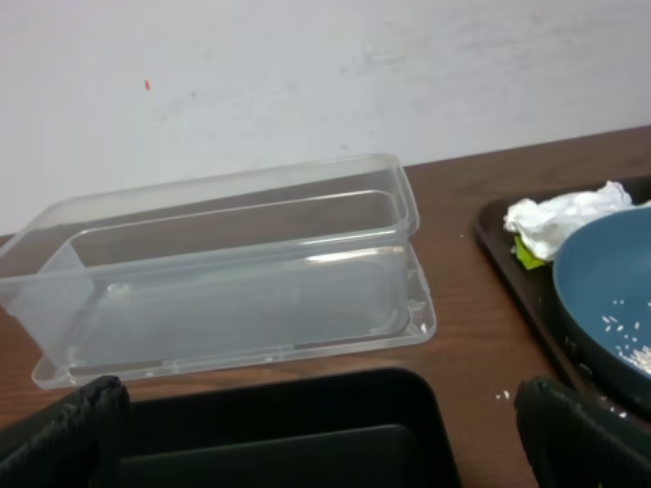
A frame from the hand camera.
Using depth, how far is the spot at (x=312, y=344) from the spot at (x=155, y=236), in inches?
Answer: 7.4 in
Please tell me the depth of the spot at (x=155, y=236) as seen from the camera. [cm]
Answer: 41.3 cm
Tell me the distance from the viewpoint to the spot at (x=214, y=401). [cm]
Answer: 26.2 cm
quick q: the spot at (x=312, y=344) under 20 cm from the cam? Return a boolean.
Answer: False
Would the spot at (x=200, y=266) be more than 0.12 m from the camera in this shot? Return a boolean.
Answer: True
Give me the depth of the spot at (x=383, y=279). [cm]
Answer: 30.3 cm
